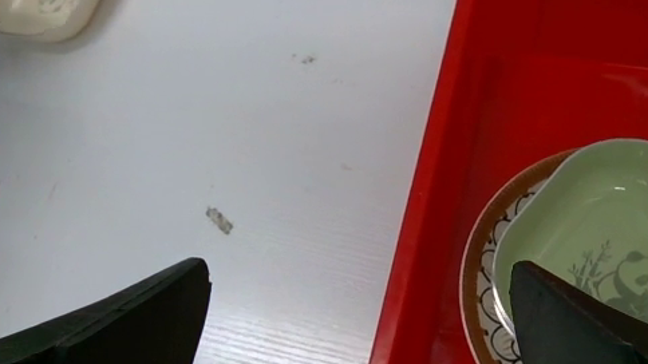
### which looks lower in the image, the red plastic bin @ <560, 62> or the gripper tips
The gripper tips are lower in the image.

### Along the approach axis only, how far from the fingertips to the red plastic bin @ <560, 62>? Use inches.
Around 11.2 inches forward.

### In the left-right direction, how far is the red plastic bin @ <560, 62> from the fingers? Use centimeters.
Should be 15.3 centimeters right.

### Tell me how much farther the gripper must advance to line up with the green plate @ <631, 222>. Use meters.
The green plate @ <631, 222> is 0.117 meters ahead.

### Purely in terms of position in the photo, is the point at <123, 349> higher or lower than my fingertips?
In the photo, the point at <123, 349> appears lower than the fingertips.

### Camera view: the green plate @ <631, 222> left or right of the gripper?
I'm going with right.

